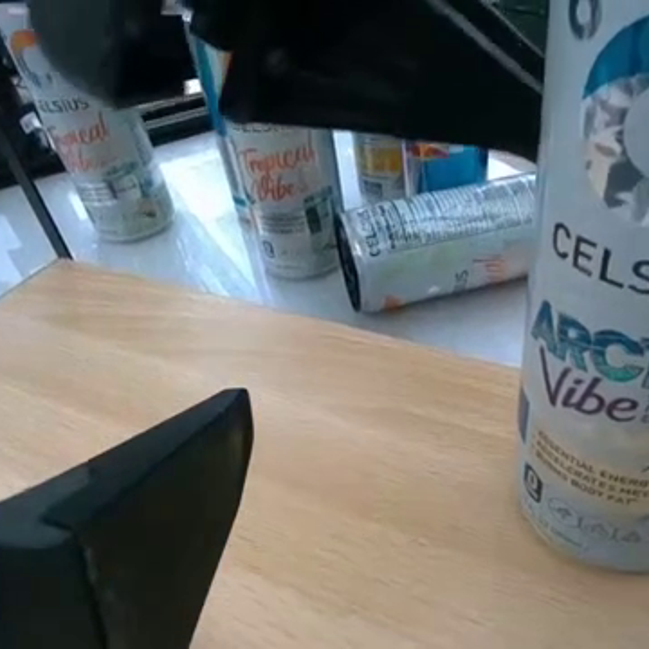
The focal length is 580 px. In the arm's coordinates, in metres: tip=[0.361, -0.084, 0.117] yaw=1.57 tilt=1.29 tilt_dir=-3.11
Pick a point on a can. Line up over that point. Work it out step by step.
Can: at (435, 244)
Spot straight below the gripper: (472, 619)
Error right in the image ~ -0.001 m
Error up in the image ~ 0.186 m
Image right, in the arm's axes = (cos(yaw), sin(yaw)) = (cos(1.57), sin(1.57)) = (0.001, 1.000)
Image up, in the arm's axes = (-sin(yaw), cos(yaw)) = (-1.000, 0.001)
Move = error right * image right + error up * image up = -0.001 * (0.001, 1.000) + 0.186 * (-1.000, 0.001) = (-0.186, -0.001) m
Target = tip + move = (0.361, -0.084) + (-0.186, -0.001) = (0.175, -0.085) m
Length of the move = sqrt((-0.186)**2 + (-0.001)**2) = 0.186 m
Lined up before moving (within 0.02 m)? 0.186 >= 0.02, so no
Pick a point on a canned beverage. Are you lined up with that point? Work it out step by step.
Canned beverage: at (287, 155)
Spot straight below the gripper: (472, 619)
Error right in the image ~ -0.074 m
Error up in the image ~ 0.221 m
Image right, in the arm's axes = (cos(yaw), sin(yaw)) = (cos(1.57), sin(1.57)) = (0.001, 1.000)
Image up, in the arm's axes = (-sin(yaw), cos(yaw)) = (-1.000, 0.001)
Move = error right * image right + error up * image up = -0.074 * (0.001, 1.000) + 0.221 * (-1.000, 0.001) = (-0.221, -0.074) m
Target = tip + move = (0.361, -0.084) + (-0.221, -0.074) = (0.140, -0.158) m
Length of the move = sqrt((-0.221)**2 + (-0.074)**2) = 0.233 m
Lined up (within 0.02 m)? 0.233 >= 0.02, so no
